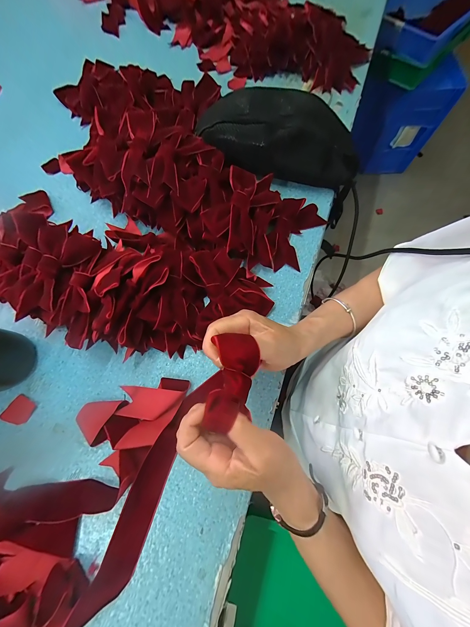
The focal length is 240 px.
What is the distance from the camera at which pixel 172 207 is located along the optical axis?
1.082ft

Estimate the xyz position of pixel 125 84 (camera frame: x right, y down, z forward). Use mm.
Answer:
(-205, -428, 441)

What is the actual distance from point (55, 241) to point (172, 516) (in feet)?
1.241

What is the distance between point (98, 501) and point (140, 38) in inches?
35.47

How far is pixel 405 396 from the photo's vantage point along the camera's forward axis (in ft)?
0.634

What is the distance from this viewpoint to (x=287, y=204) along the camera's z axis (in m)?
0.381

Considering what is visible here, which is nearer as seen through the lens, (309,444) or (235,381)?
(235,381)

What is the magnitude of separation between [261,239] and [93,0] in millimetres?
788

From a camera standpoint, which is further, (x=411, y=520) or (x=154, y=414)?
(x=154, y=414)

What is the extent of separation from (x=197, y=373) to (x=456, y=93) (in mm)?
1423

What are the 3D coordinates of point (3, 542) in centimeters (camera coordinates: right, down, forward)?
(-24.6, 24.3, 25.0)

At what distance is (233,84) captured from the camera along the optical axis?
19.14 inches

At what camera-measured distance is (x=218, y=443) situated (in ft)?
0.690

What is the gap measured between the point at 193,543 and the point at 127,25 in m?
1.007

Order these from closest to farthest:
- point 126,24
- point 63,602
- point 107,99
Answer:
1. point 63,602
2. point 107,99
3. point 126,24

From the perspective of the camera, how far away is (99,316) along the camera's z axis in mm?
280

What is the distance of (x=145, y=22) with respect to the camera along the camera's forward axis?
543 millimetres

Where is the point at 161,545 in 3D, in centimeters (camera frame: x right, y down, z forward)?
(-8.5, 26.9, 27.3)

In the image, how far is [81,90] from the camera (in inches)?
17.92

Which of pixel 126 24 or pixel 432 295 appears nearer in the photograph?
pixel 432 295

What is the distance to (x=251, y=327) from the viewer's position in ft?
0.822

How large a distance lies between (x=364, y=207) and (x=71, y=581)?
1501mm

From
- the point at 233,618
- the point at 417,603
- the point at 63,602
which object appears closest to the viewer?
the point at 417,603
